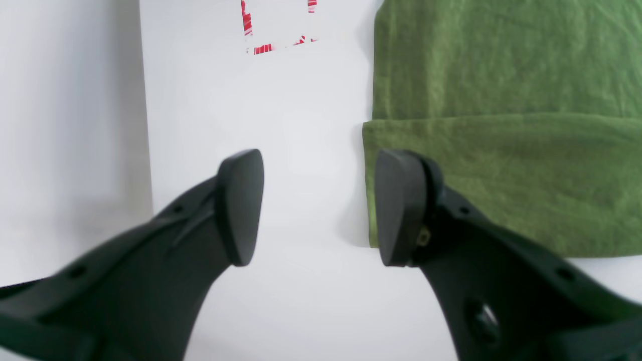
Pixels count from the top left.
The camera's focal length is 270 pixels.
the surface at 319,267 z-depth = 26 cm
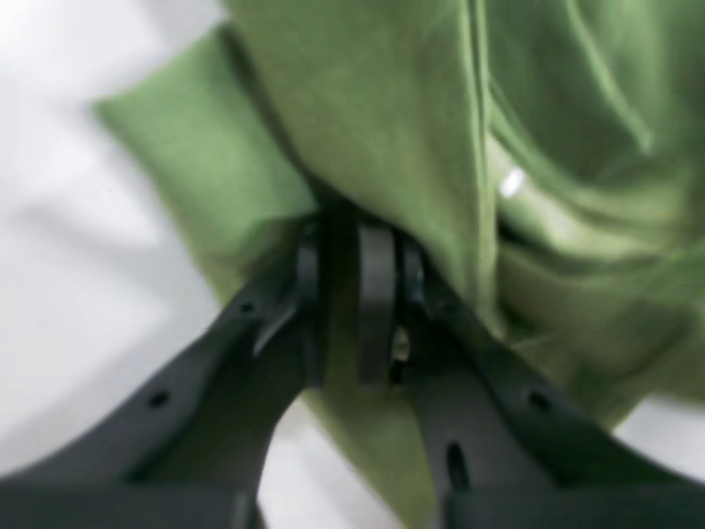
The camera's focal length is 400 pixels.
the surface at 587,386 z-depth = 14 cm
